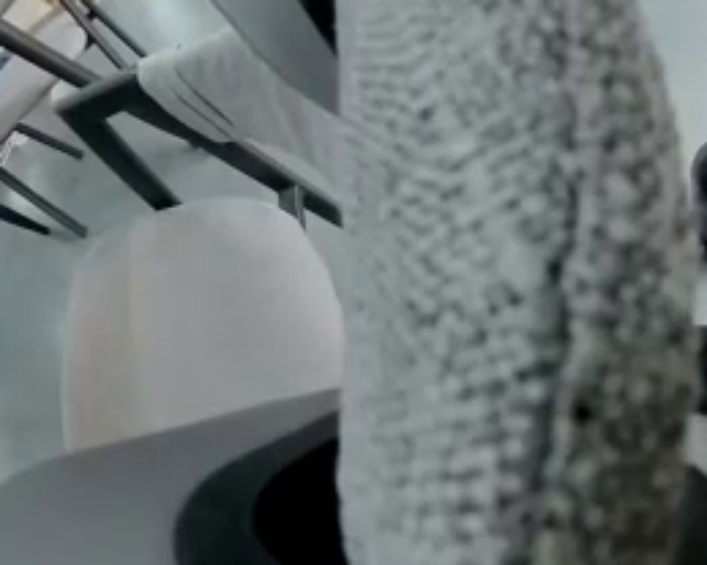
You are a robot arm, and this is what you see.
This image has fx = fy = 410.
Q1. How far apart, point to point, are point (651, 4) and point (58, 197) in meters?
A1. around 2.00 metres

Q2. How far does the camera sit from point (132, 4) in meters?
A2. around 1.59 metres

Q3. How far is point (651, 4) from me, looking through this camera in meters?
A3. around 0.76 metres

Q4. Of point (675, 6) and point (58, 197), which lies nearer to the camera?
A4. point (675, 6)

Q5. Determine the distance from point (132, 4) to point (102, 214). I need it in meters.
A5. around 1.15 metres

